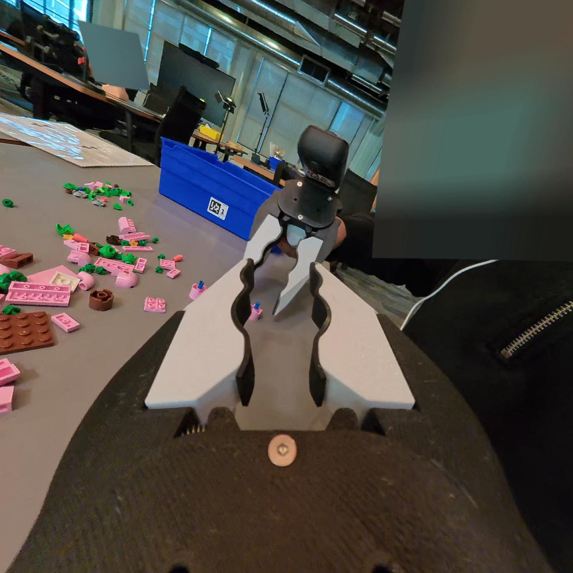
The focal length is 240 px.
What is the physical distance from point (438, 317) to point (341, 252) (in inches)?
6.90

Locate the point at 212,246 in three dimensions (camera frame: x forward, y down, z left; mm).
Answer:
(400, -67, 122)

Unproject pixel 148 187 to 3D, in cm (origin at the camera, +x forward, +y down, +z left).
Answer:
(50.1, -20.5, 28.7)

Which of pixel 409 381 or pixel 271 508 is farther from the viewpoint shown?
pixel 409 381

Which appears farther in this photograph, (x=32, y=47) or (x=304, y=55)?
(x=304, y=55)

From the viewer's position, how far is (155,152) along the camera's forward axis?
6.531ft

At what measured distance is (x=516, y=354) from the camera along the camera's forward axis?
0.17 metres

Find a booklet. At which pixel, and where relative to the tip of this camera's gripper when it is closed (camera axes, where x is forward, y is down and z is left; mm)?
[62, 139], offset (353, -294, 472)

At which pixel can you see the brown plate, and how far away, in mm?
[24, 332], 152 mm

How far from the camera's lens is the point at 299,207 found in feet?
0.92

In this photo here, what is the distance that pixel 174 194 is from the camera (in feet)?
1.61

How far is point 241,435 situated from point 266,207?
0.873 feet

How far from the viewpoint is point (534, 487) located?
12.7cm

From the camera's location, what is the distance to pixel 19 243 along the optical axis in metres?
0.22

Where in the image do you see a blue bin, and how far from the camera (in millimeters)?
(211, 186), 460 millimeters

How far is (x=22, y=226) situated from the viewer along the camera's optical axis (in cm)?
23.8

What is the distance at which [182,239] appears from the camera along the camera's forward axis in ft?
1.21

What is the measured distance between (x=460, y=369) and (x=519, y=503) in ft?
0.29

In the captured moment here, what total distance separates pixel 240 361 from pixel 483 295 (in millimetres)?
235

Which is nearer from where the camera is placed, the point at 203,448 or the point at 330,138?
the point at 203,448
